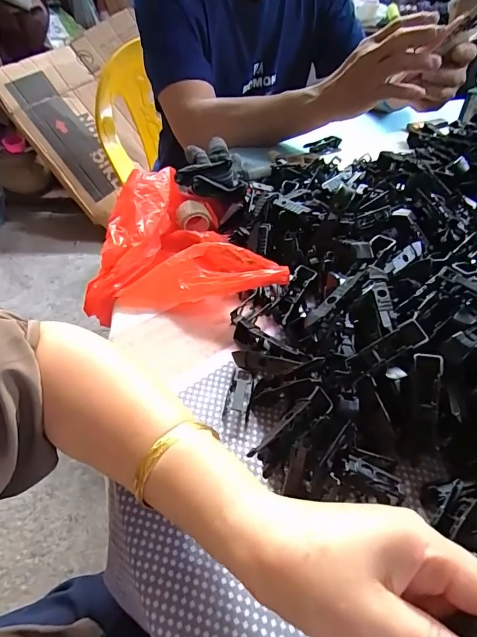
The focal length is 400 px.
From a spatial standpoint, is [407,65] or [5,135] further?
[5,135]

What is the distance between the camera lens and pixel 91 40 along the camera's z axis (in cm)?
205.8

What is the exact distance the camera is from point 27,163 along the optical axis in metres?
2.17

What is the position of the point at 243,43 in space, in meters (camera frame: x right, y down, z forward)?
(0.009, -0.557, 0.825)

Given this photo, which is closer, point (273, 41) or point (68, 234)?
point (273, 41)

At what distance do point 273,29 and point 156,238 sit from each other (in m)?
0.66

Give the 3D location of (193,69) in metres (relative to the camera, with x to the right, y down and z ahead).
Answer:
(-0.084, -0.466, 0.761)

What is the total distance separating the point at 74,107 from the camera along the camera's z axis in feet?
6.36

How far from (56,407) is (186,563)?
0.396ft

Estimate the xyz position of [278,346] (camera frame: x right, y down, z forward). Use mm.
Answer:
(32, 23, 323)

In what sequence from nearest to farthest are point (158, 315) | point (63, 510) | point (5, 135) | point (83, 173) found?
point (158, 315)
point (63, 510)
point (83, 173)
point (5, 135)

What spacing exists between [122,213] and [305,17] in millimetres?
726

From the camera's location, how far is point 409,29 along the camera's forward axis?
49.9cm

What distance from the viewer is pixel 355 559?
0.16 meters

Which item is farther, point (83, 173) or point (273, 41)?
point (83, 173)

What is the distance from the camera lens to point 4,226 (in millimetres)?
2078

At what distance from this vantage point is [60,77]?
1908mm

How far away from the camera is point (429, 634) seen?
0.15m

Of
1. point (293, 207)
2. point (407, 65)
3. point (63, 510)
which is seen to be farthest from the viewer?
point (63, 510)

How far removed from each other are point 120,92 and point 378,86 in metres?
1.04

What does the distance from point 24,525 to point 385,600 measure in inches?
43.08

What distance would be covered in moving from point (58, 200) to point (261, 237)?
6.961 feet

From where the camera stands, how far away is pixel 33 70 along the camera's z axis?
1873mm
